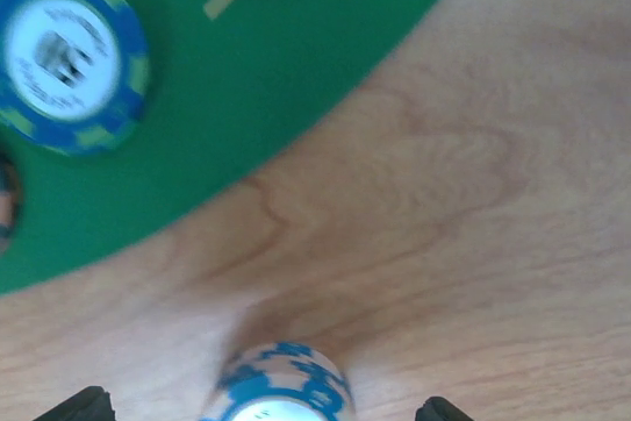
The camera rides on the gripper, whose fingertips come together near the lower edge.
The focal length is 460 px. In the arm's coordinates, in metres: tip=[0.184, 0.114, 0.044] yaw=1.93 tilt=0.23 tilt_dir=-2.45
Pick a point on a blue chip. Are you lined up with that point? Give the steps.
Blue chip: at (62, 43)
Going straight down, the gripper lands at: (272, 393)
Error right in the picture ≈ -0.051 m
Error up in the picture ≈ 0.079 m
Picture right, in the arm's axes = (cos(yaw), sin(yaw)) = (cos(1.93), sin(1.93)) = (-0.352, 0.936)
Picture up, in the arm's axes = (-sin(yaw), cos(yaw)) = (-0.936, -0.352)
Move = error right × picture right + error up × picture up = -0.051 × (-0.352, 0.936) + 0.079 × (-0.936, -0.352) = (-0.056, -0.076) m
Goal = tip + move = (0.184, 0.114) + (-0.056, -0.076) = (0.128, 0.038) m
Distance to move = √((-0.056)² + (-0.076)²) = 0.094 m
Lined up (within 0.02 m)? 0.094 ≥ 0.02, so no
